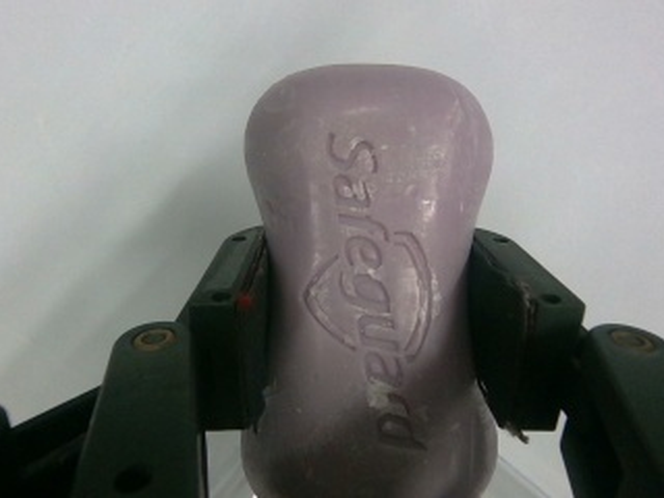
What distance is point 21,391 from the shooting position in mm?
173

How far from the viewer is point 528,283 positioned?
2.92 inches

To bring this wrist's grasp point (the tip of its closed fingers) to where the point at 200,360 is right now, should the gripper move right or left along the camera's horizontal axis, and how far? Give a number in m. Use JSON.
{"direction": "left", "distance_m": 0.028}

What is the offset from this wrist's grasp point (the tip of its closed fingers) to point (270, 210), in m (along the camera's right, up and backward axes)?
(-0.018, 0.014, 0.035)

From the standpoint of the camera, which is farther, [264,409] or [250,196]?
[250,196]

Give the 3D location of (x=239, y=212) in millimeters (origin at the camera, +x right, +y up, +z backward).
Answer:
(-38, 15, -182)

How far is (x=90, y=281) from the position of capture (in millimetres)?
178

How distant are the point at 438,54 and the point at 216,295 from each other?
0.16 m

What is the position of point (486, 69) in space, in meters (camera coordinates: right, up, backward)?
(0.065, 0.076, -0.191)

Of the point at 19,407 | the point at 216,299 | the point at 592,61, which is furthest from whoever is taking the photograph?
the point at 592,61

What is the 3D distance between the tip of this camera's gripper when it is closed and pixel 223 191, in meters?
0.09

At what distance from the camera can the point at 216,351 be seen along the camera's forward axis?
0.07 m

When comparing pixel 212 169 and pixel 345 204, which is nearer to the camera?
pixel 345 204

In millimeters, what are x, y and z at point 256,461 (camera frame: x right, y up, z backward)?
(-14, -38, -80)

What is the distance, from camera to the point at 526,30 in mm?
193

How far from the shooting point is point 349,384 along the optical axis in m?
0.07

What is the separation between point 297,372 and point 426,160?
4.1cm

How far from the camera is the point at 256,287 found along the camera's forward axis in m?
0.08

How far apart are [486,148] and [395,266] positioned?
0.089 ft

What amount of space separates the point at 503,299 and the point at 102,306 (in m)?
0.16

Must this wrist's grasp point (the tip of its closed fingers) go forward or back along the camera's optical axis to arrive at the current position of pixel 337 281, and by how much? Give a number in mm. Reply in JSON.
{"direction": "back", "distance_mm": 40}

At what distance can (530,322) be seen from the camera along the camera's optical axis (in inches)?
2.73

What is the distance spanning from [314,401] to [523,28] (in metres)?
0.19

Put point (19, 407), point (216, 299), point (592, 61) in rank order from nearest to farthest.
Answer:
point (216, 299) → point (19, 407) → point (592, 61)

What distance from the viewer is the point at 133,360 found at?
6.3 centimetres

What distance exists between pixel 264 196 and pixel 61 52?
6.66 inches

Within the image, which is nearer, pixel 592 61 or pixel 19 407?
pixel 19 407
